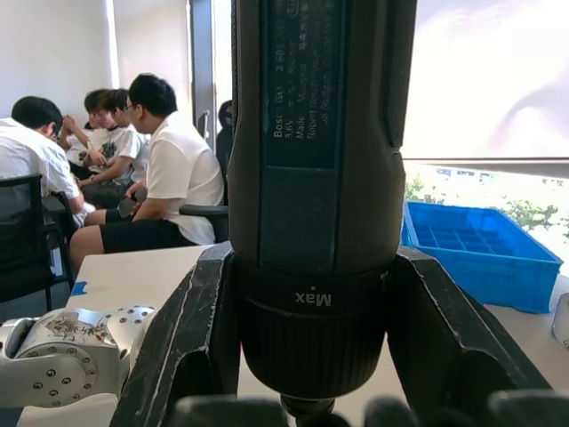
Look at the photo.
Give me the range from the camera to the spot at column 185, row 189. Approximately 138.0 cm.
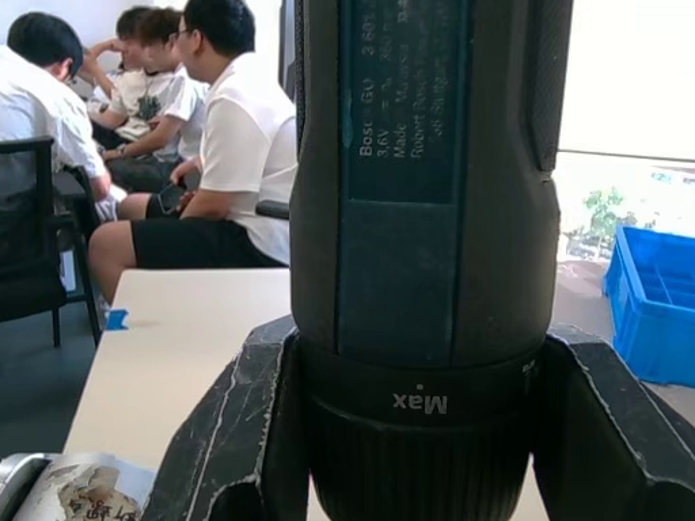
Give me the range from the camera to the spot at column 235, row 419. Approximately 6.4 cm.
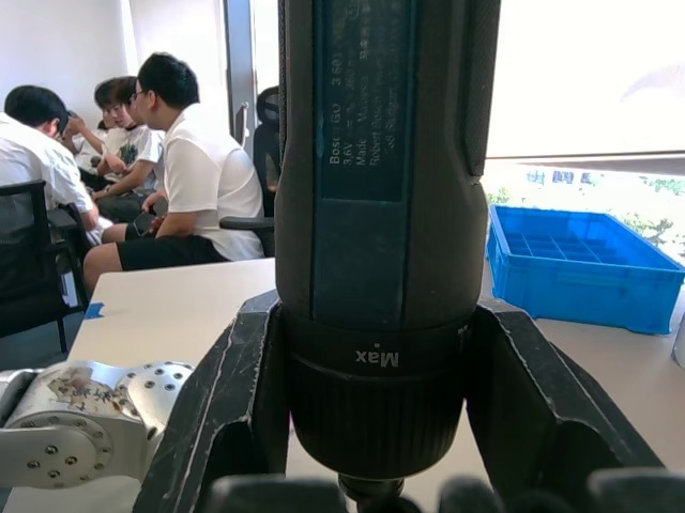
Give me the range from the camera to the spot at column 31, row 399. Approximately 22.5 cm.
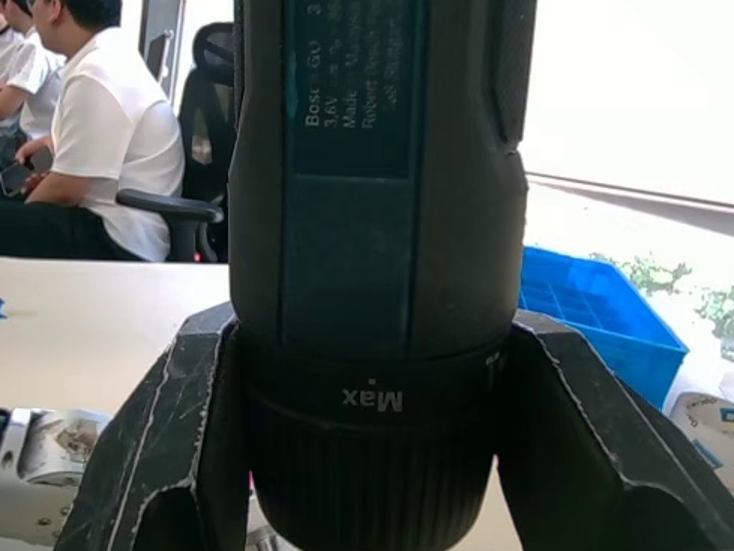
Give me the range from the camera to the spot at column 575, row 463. Approximately 6.7 cm.
